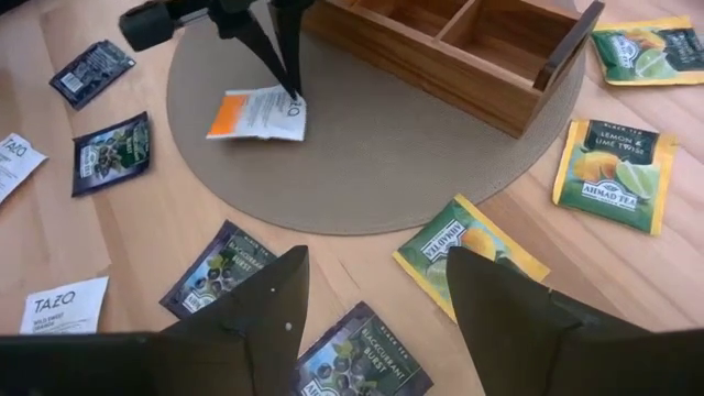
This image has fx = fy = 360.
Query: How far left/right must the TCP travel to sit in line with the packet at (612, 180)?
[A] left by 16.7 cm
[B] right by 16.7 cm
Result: B
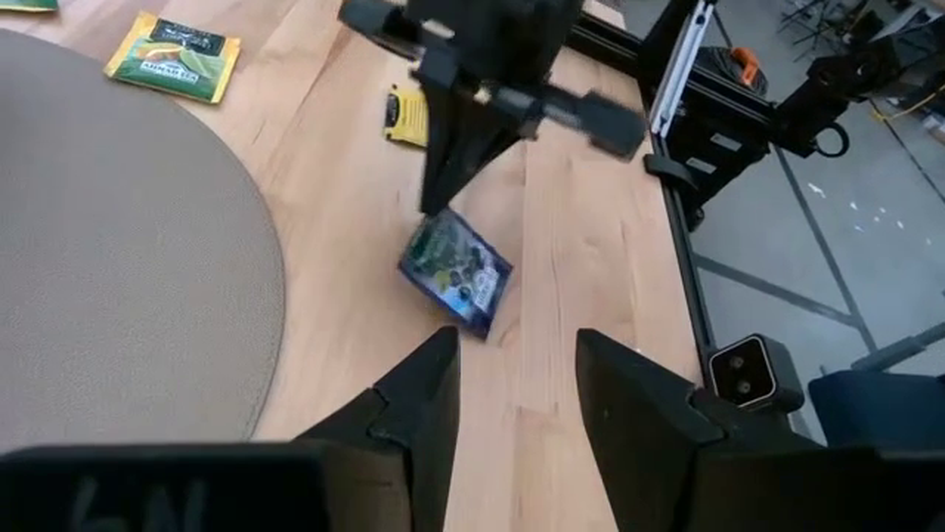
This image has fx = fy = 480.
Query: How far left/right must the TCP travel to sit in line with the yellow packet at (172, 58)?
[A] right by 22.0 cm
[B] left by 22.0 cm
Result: B
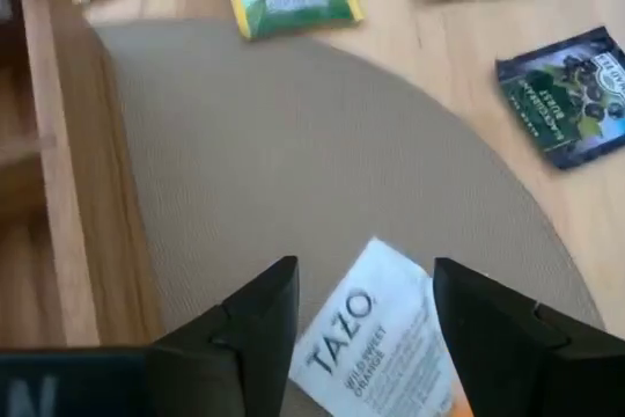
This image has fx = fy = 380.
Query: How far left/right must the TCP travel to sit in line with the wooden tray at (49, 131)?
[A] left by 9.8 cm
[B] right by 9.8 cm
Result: A
